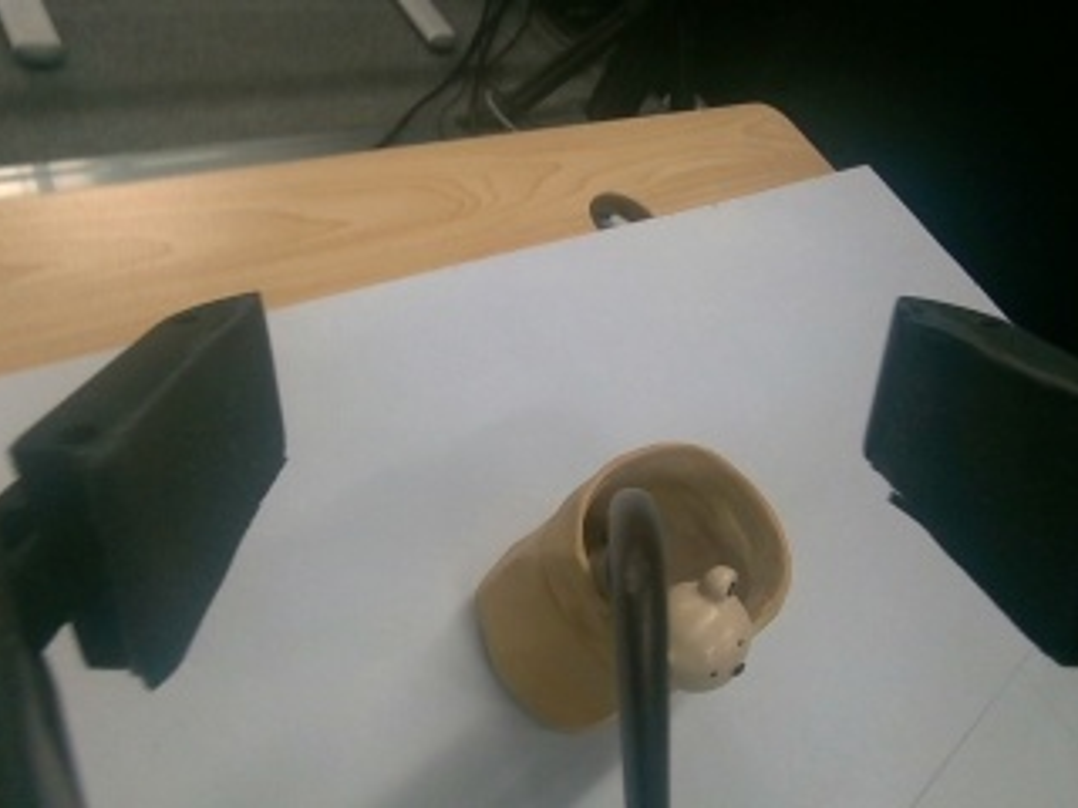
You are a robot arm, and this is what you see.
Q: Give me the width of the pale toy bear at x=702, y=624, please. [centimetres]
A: 2.1 centimetres
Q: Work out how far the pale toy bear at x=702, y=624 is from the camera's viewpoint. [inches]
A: 7.1 inches
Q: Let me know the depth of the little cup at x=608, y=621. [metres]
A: 0.200 metres
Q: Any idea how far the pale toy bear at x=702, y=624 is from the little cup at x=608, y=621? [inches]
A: 1.2 inches
